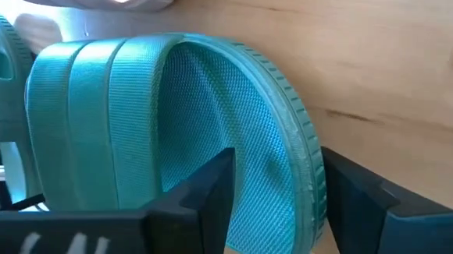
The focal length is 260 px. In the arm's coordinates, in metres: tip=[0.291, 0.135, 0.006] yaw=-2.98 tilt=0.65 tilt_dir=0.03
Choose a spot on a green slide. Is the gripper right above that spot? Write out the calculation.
Green slide: pixel (194, 114)
Spot straight below the gripper: (277, 157)
Error right in the picture ≈ -0.044 m
Error up in the picture ≈ 0.013 m
Picture right, in the arm's axes = (cos(yaw), sin(yaw)) = (cos(-2.98), sin(-2.98)) = (-0.987, -0.161)
Picture up, in the arm's axes = (-sin(yaw), cos(yaw)) = (0.161, -0.987)
Move = error right × picture right + error up × picture up = -0.044 × (-0.987, -0.161) + 0.013 × (0.161, -0.987) = (0.046, -0.006) m
Goal = tip + move = (0.291, 0.135) + (0.046, -0.006) = (0.337, 0.129) m
Length of the move = √(0.046² + (-0.006)²) = 0.046 m
Lined up (within 0.02 m)? 0.046 ≥ 0.02, so no
